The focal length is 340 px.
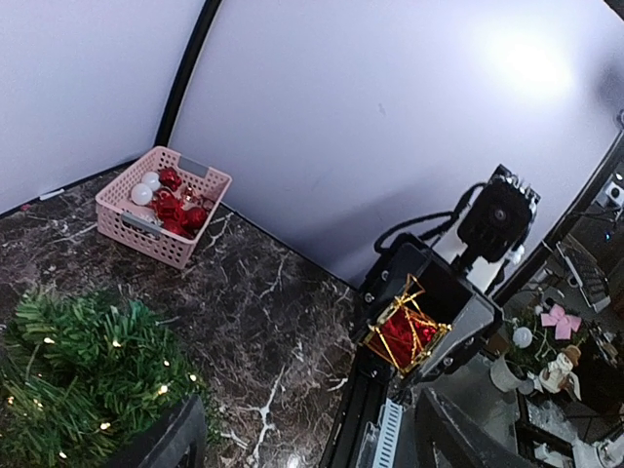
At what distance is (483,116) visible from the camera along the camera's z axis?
621mm

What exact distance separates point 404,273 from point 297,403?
1.282 ft

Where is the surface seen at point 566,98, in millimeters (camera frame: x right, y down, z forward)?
(577, -299, 532)

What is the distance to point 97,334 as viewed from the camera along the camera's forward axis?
0.634 feet

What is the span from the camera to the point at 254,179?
34.04 inches

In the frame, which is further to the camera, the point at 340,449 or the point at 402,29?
the point at 402,29

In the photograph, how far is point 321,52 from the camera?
683 millimetres

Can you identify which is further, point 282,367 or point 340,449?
point 282,367

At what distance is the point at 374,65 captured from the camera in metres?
0.658

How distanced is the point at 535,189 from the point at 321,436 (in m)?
0.679

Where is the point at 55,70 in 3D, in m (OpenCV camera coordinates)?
(-0.453, -0.300, 0.440)

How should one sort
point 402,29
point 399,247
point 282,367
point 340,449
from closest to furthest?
point 340,449 → point 399,247 → point 282,367 → point 402,29

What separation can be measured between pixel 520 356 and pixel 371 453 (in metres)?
0.467

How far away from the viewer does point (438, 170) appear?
0.701 meters

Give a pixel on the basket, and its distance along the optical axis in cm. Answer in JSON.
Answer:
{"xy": [160, 248], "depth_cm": 57.0}

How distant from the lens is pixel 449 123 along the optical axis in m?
0.653

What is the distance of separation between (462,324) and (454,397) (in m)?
0.622

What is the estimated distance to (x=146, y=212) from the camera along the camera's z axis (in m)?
0.664
